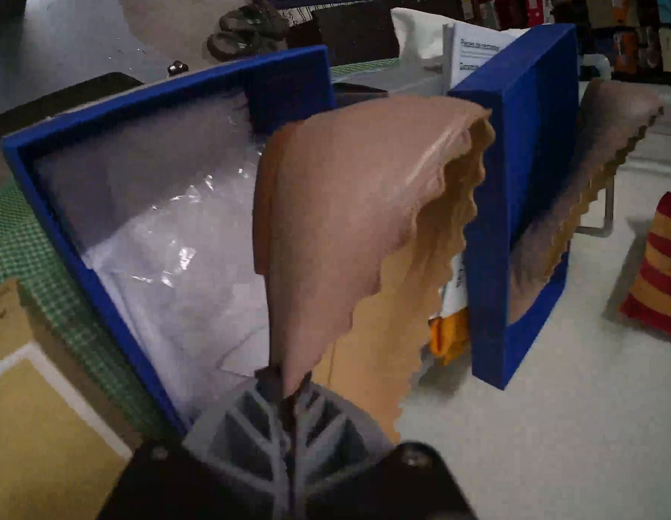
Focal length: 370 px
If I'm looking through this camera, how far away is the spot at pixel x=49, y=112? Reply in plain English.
Along the camera's viewing axis, the spot at pixel x=49, y=112 is 78.4 cm out.
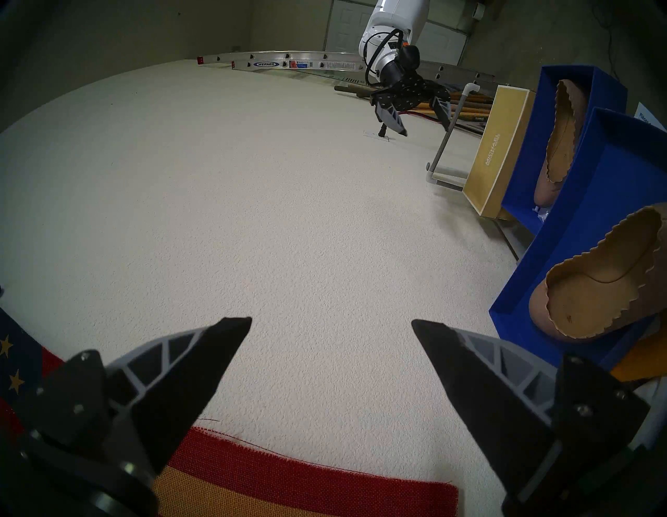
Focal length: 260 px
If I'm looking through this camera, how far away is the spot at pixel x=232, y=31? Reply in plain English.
Along the camera's viewing axis, the spot at pixel x=232, y=31 is 281.8 cm out.
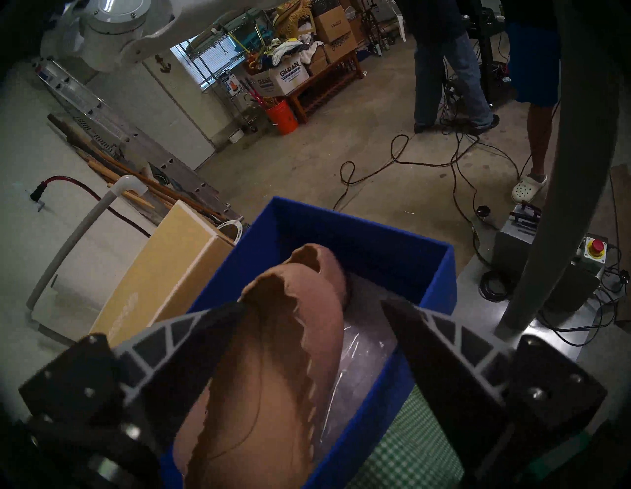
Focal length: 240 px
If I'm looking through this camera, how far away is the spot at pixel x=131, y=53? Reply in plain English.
Along the camera's viewing axis, the spot at pixel x=131, y=53 is 20.6 cm out.
